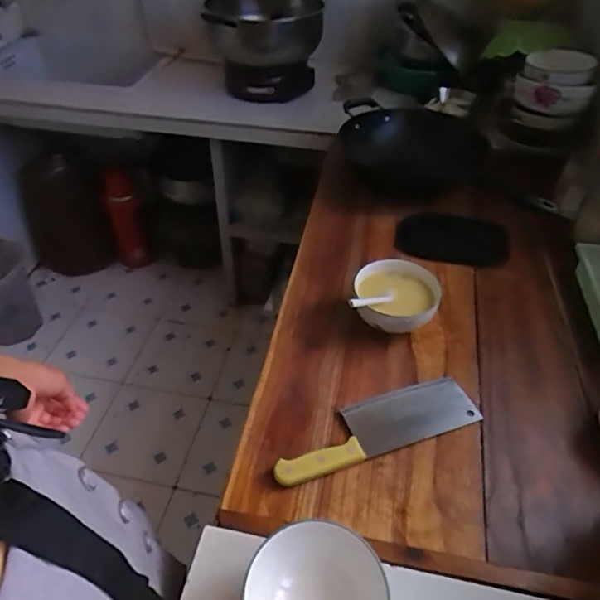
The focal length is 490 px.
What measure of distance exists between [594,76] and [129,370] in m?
1.53

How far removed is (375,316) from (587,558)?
1.250 feet

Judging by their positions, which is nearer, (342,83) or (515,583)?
(515,583)

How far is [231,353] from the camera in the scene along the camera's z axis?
173.8 cm

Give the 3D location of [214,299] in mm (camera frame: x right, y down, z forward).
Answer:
(-332, -2, 1893)

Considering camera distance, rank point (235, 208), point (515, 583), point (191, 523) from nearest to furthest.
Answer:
point (515, 583) → point (191, 523) → point (235, 208)

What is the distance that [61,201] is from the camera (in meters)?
1.89

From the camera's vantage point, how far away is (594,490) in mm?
600

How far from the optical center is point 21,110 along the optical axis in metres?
1.50

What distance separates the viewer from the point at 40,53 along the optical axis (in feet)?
5.72

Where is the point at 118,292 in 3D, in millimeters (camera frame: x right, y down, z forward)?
(-716, -28, 1927)

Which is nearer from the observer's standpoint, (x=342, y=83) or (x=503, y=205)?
(x=503, y=205)

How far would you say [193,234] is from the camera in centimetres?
182.2

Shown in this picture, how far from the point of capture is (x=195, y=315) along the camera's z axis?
6.151 ft

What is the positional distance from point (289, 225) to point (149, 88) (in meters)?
0.73

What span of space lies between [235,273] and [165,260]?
1.193 ft

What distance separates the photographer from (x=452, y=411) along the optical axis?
66.9cm

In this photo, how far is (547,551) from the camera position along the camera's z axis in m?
0.55

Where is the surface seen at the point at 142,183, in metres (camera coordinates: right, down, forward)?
(-0.578, -0.428, 1.801)

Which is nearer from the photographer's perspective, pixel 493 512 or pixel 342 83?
pixel 493 512

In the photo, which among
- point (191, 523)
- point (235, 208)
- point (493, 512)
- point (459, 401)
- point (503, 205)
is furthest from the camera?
point (235, 208)

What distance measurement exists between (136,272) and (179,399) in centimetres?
65.8

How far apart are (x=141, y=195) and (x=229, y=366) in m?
0.72
